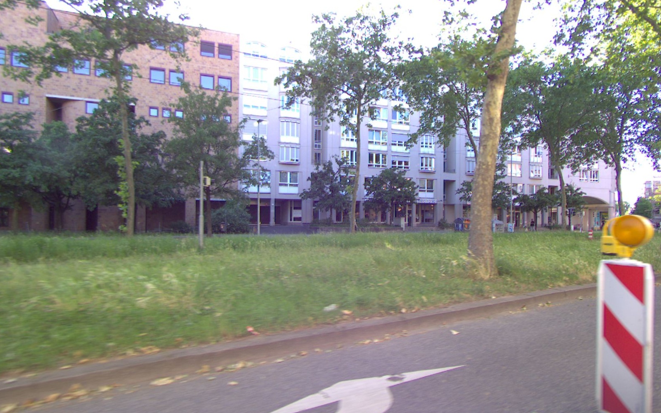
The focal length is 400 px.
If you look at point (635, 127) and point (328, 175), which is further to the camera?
point (635, 127)

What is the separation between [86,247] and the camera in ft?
43.0

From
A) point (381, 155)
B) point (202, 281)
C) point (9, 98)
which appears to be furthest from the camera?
point (381, 155)

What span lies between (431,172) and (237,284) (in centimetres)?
4845

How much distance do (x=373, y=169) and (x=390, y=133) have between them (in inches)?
195

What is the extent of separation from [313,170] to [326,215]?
4.65m

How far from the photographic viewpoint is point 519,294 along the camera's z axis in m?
6.97

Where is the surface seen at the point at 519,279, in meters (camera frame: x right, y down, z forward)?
(3.78, 1.41, 8.14)

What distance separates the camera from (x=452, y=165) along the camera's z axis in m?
54.1

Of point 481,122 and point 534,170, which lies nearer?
point 481,122

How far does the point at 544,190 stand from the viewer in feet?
170

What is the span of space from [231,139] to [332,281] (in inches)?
1000

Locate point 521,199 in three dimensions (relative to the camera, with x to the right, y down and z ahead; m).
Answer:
(24.27, -0.88, 51.94)

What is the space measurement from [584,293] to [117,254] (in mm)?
12447

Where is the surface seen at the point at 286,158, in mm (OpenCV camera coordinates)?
(-4930, -5120, 44909)

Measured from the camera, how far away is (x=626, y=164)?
43250 mm

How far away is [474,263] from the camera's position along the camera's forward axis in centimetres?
853

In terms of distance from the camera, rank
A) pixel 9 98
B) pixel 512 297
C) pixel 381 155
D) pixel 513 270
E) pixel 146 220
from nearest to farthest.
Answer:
pixel 512 297 → pixel 513 270 → pixel 9 98 → pixel 146 220 → pixel 381 155

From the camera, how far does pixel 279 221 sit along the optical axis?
50.5 meters

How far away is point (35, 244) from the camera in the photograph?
1239cm

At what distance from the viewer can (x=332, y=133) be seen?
47395 mm

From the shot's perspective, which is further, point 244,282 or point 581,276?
point 581,276

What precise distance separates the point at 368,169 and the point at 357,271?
136 ft
